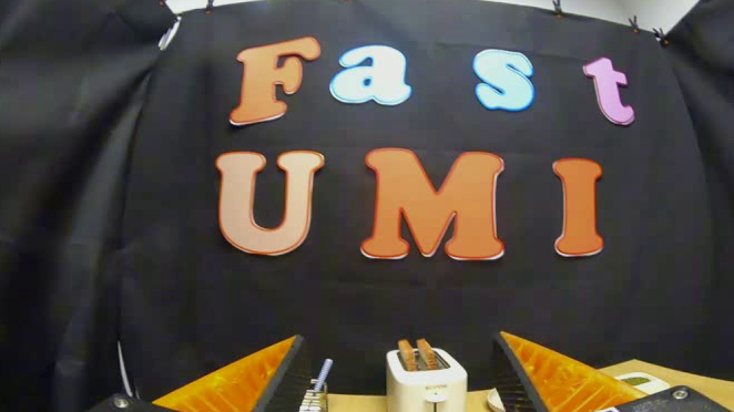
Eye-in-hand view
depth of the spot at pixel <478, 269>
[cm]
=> 80.5 centimeters.
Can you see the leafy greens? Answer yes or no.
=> No.
